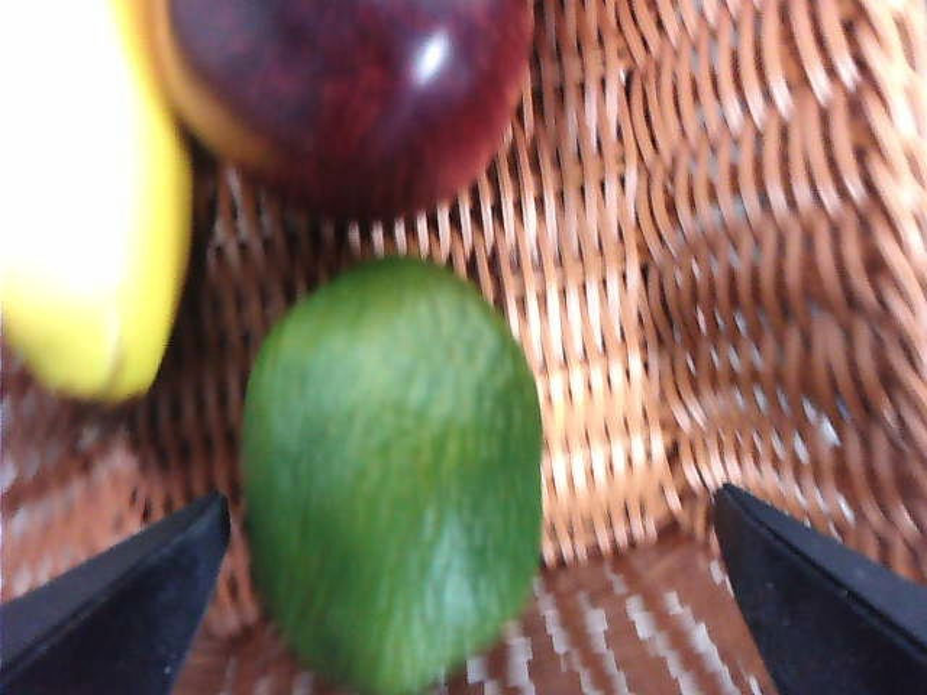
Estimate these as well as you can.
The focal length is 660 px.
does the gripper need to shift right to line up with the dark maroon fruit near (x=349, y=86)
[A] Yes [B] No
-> B
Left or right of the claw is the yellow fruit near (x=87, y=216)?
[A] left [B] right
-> A
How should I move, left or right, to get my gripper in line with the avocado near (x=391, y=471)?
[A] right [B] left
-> B
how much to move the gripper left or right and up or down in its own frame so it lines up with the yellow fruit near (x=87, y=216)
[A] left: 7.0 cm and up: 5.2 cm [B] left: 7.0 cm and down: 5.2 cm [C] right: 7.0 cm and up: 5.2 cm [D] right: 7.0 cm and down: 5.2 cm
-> A
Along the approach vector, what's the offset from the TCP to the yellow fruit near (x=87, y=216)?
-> 1.4 cm
